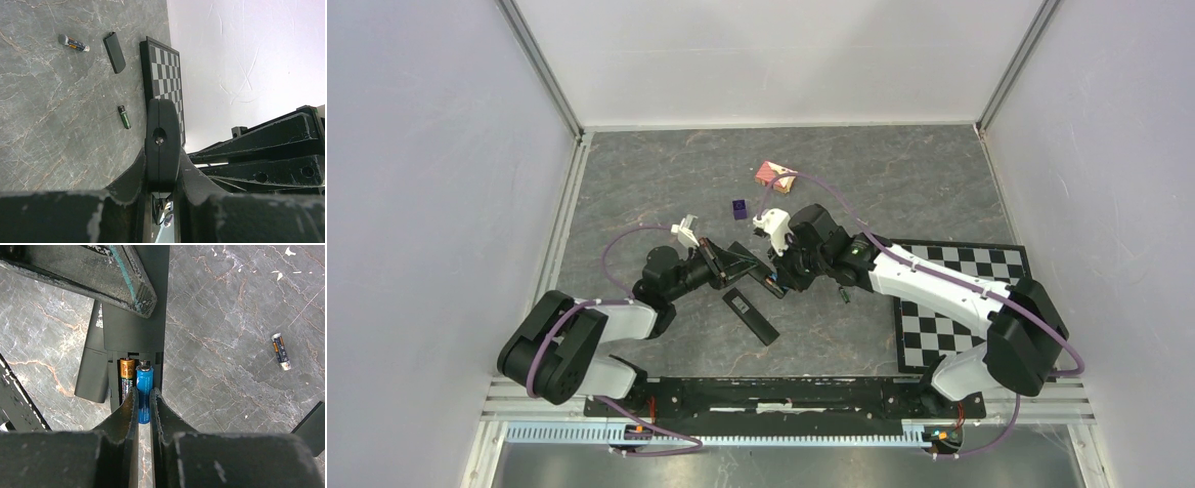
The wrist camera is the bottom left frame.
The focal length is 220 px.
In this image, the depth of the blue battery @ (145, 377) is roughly 5.3 in.
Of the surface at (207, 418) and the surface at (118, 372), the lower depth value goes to the surface at (118, 372).
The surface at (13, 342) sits 10.5 in from the camera.
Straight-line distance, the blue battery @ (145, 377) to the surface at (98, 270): 2.6 in.
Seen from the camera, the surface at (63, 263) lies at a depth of 4.2 in.
